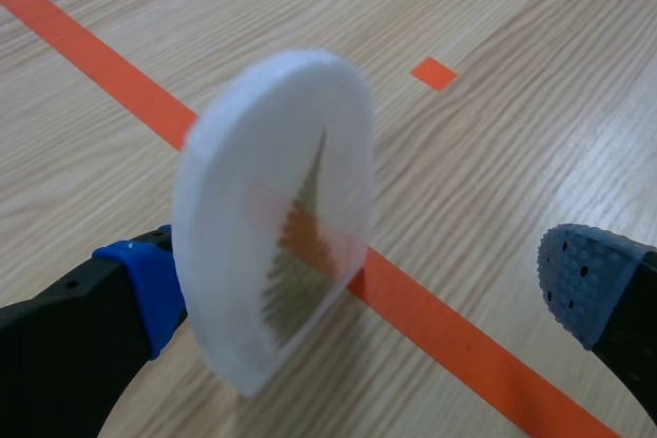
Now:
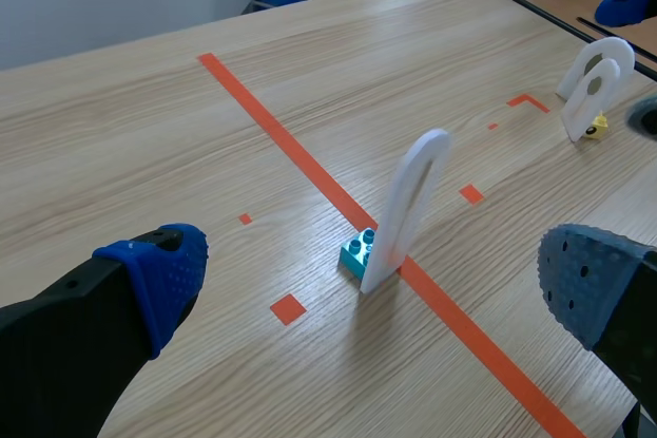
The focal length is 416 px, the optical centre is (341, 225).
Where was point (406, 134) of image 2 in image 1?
out of view
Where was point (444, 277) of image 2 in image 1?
[408, 243]
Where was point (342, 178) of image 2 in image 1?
[185, 89]
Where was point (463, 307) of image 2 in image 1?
[456, 302]
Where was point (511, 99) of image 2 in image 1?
out of view
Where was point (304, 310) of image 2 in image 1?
hidden
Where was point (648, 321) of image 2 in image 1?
on the gripper
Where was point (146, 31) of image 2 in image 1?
out of view
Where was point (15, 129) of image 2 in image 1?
out of view
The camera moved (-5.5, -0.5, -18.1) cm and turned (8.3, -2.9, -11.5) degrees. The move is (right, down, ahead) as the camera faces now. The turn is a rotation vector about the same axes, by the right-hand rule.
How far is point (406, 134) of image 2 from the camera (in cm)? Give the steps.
Match in image 1: out of view, so can't triangulate
Depth by eye ≈ 44.9 cm
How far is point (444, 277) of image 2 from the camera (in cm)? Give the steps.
Match in image 1: (408, 243)
Lens distortion: small
With the camera's turn undone = (408, 243) rotated by (-8.3, 2.9, 11.5) degrees = (420, 320)
Shift in y = 320 - 277 = 43 px
Pixels from centre = 320 - 225 = 95 px
Depth = (focal length · move down - pixels from centre · move ahead) / shift = (416 · (-0.5) - 95 · (-18.1)) / 43 = (-208 - (-1719.5)) / 43 = 1511.5 / 43 = 35.2 cm
